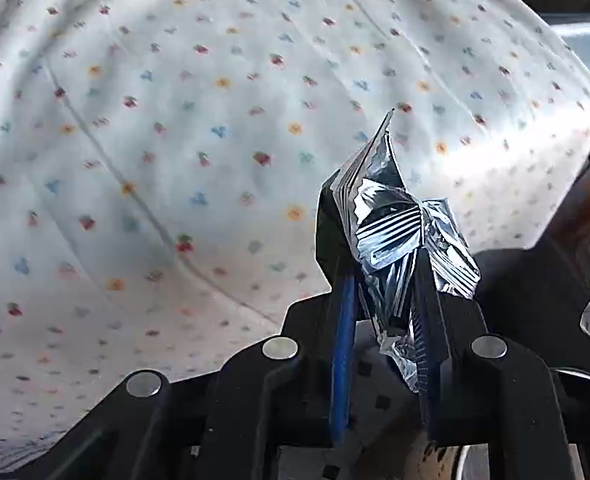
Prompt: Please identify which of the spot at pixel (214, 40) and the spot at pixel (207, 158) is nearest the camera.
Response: spot at pixel (207, 158)

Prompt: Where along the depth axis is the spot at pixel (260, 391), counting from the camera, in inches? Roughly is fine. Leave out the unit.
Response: 3

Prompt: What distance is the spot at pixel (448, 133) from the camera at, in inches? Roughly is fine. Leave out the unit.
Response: 9

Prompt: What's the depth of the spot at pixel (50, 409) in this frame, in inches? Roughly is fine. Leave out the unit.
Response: 10

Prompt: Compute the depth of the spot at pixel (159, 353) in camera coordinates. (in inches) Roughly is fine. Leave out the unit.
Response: 10

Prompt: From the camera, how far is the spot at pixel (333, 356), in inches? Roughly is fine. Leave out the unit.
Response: 3

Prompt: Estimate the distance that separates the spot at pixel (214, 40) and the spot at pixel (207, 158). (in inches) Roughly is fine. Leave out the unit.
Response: 4

